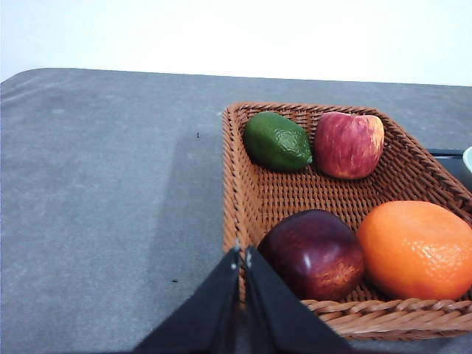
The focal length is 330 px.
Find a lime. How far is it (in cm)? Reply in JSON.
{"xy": [276, 140], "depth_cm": 34.8}
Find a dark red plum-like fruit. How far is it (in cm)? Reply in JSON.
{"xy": [315, 253], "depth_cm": 19.7}
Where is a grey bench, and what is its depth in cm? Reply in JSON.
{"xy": [103, 199], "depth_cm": 33.3}
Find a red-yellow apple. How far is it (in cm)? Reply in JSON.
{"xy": [348, 144], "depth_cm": 33.0}
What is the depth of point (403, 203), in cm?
24.3
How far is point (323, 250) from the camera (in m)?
0.20
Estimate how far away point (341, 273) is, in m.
0.20
